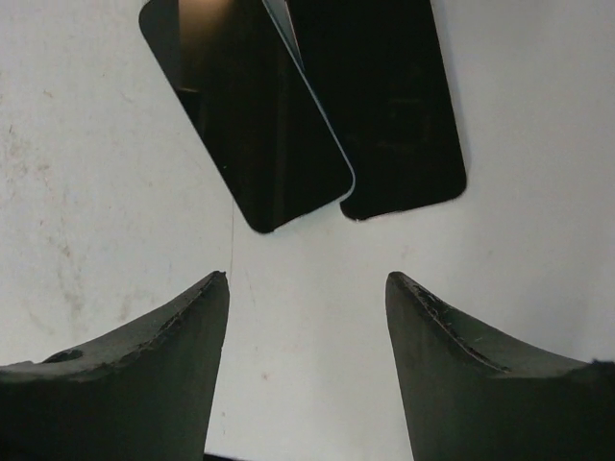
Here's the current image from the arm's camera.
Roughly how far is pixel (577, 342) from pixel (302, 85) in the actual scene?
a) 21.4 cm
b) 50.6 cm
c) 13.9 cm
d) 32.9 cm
a)

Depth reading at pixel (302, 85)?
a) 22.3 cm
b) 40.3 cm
a)

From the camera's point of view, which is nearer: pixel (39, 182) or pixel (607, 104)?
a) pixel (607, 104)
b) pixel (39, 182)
a)

